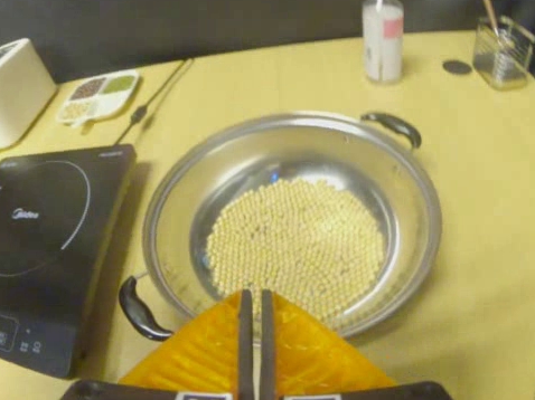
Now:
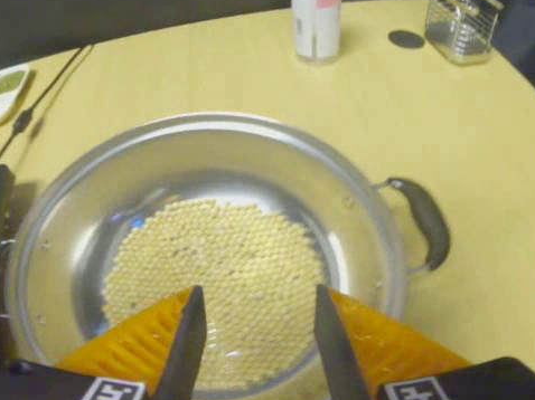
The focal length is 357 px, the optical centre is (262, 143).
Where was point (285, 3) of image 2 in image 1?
[357, 34]
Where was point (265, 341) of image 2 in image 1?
[334, 284]
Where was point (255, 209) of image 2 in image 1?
[335, 190]
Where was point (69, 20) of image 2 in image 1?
[174, 37]
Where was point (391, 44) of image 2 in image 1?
[444, 71]
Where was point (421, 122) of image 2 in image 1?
[463, 133]
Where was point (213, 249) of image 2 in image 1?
[301, 221]
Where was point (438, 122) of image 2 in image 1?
[477, 133]
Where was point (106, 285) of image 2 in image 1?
[211, 241]
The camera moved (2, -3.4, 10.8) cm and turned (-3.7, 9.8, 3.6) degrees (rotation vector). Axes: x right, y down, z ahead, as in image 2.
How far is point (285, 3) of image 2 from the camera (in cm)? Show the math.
In image 1: (357, 34)
Lens distortion: too large to triangulate
Depth ~ 56.2 cm
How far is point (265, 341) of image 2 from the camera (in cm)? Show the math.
In image 1: (334, 284)
Lens distortion: too large to triangulate
Depth ~ 22.5 cm
